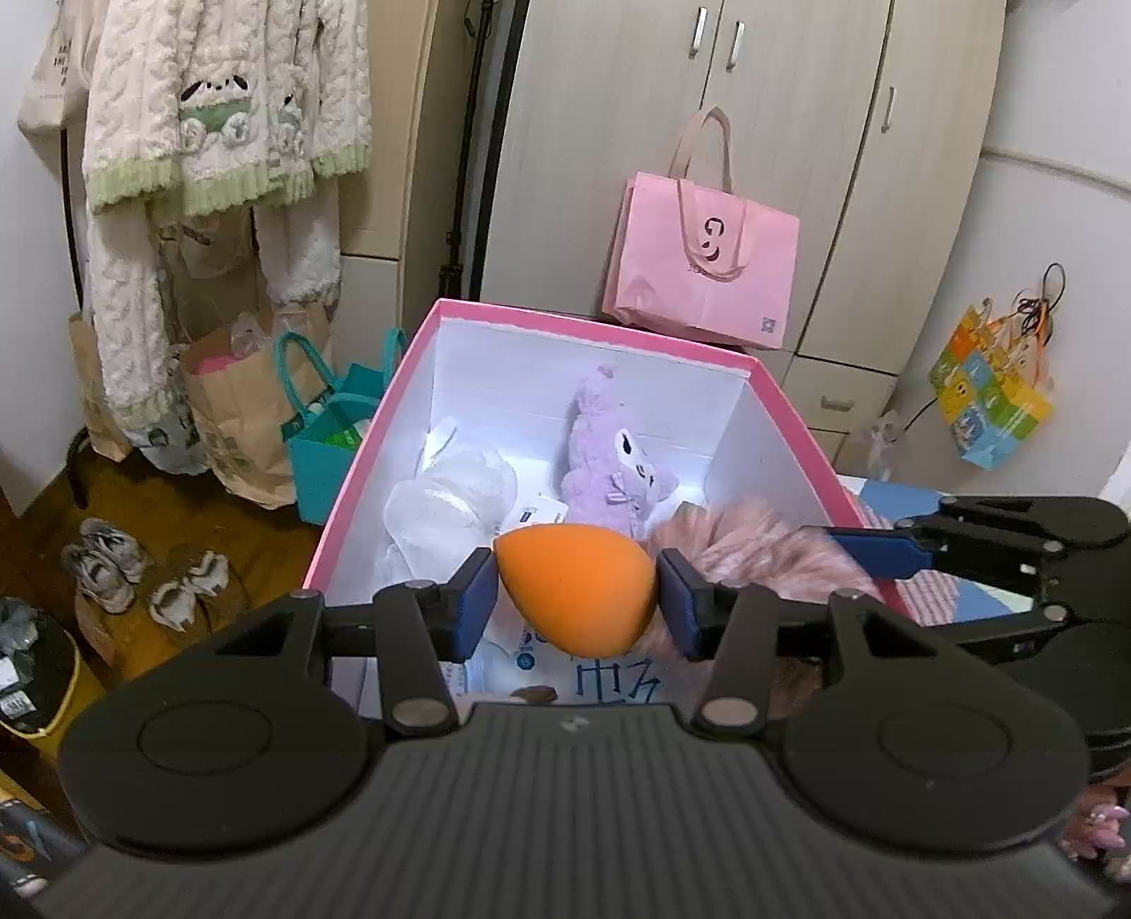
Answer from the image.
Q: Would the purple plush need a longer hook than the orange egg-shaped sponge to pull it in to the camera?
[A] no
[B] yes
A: [B]
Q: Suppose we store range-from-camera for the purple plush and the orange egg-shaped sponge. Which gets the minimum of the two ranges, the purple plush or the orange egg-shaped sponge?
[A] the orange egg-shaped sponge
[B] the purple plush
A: [A]
